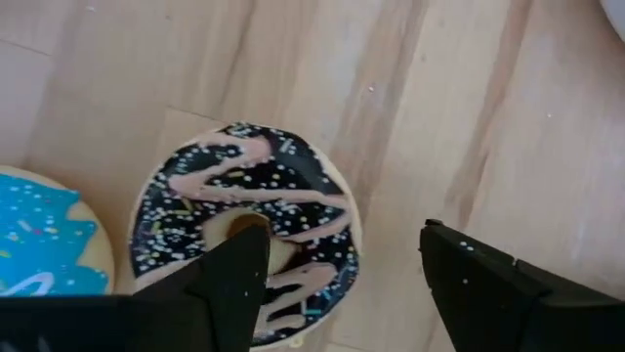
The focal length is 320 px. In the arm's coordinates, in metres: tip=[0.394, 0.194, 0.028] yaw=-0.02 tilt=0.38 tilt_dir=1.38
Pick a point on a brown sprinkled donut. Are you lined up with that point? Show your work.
Brown sprinkled donut: pixel (278, 181)
Spot straight below the gripper: (345, 232)
Error right in the image ≈ -0.022 m
Error up in the image ≈ 0.018 m
Image right, in the arm's axes = (cos(yaw), sin(yaw)) = (cos(-0.02), sin(-0.02)) = (1.000, -0.020)
Image up, in the arm's axes = (-sin(yaw), cos(yaw)) = (0.020, 1.000)
Move = error right × image right + error up × image up = -0.022 × (1.000, -0.020) + 0.018 × (0.020, 1.000) = (-0.022, 0.018) m
Goal = tip + move = (0.394, 0.194) + (-0.022, 0.018) = (0.372, 0.212) m
Length of the move = √((-0.022)² + 0.018²) = 0.028 m
Lined up (within 0.02 m)? 0.028 ≥ 0.02, so no
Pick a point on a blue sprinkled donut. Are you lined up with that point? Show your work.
Blue sprinkled donut: pixel (39, 248)
Spot straight below the gripper: (345, 232)
Error right in the image ≈ -0.098 m
Error up in the image ≈ -0.004 m
Image right, in the arm's axes = (cos(yaw), sin(yaw)) = (cos(-0.02), sin(-0.02)) = (1.000, -0.020)
Image up, in the arm's axes = (-sin(yaw), cos(yaw)) = (0.020, 1.000)
Move = error right × image right + error up × image up = -0.098 × (1.000, -0.020) + (-0.004) × (0.020, 1.000) = (-0.098, -0.002) m
Goal = tip + move = (0.394, 0.194) + (-0.098, -0.002) = (0.296, 0.192) m
Length of the move = √((-0.098)² + (-0.002)²) = 0.098 m
Lined up (within 0.02 m)? 0.098 ≥ 0.02, so no
